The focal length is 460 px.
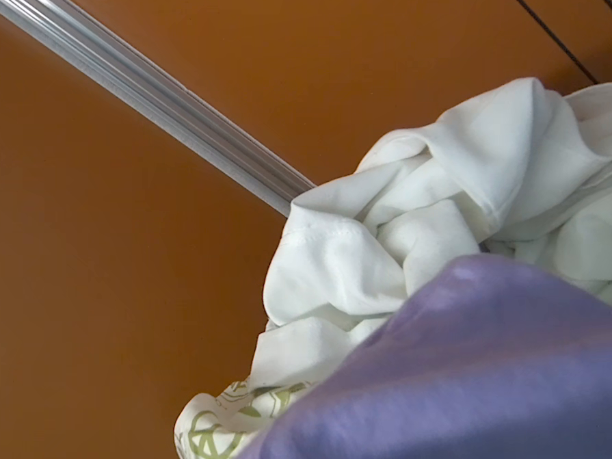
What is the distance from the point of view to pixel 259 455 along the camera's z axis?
8.9 centimetres

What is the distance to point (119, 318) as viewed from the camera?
0.529 meters

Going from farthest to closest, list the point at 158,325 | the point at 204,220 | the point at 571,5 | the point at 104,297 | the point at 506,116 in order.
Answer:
the point at 204,220, the point at 158,325, the point at 104,297, the point at 571,5, the point at 506,116

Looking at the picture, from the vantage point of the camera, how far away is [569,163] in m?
0.300

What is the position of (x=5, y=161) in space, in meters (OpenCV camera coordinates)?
(-0.345, -0.074, 0.483)

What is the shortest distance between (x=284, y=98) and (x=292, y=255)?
350 millimetres

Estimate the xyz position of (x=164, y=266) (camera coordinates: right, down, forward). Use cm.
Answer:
(-19.0, 4.6, 58.6)

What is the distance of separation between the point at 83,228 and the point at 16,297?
10.8 centimetres

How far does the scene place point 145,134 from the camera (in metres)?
0.611

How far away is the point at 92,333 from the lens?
1.649 ft

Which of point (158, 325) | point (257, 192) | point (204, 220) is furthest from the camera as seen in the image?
point (257, 192)

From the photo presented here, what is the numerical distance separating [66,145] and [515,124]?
482 mm

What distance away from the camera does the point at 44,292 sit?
1.566 feet

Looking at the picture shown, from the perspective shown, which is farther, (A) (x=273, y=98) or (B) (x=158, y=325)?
(A) (x=273, y=98)

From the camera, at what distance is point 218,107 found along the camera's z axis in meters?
0.658

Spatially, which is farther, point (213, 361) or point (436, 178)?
point (213, 361)

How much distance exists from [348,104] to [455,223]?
0.336 metres

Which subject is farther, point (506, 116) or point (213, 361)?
point (213, 361)

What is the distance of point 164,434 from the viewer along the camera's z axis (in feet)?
1.744

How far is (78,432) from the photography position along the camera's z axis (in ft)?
1.531

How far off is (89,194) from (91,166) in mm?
35

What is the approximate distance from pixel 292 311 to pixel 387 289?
0.067 metres

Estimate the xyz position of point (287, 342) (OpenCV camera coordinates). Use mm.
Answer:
(-14, 71, 307)
